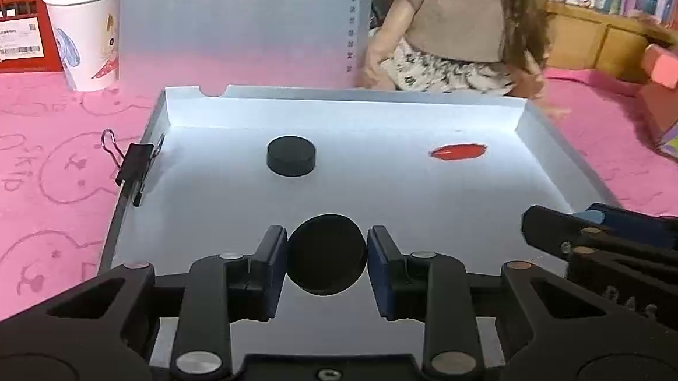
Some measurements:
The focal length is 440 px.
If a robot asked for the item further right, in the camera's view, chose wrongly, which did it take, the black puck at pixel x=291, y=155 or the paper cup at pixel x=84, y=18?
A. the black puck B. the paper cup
B. the paper cup
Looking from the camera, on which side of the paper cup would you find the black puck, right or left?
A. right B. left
A. right
